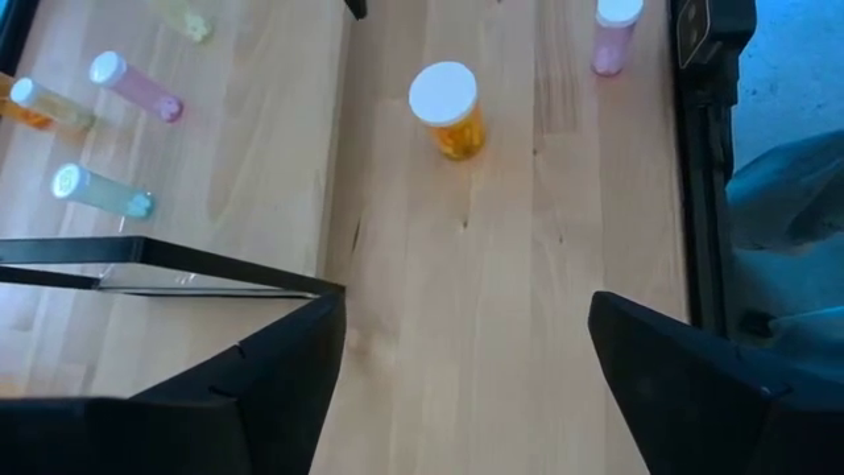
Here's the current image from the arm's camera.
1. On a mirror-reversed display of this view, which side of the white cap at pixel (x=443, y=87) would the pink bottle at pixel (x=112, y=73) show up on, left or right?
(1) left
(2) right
2
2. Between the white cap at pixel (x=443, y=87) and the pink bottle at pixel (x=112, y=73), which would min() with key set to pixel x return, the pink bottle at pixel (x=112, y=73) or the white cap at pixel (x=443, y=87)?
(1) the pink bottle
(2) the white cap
1
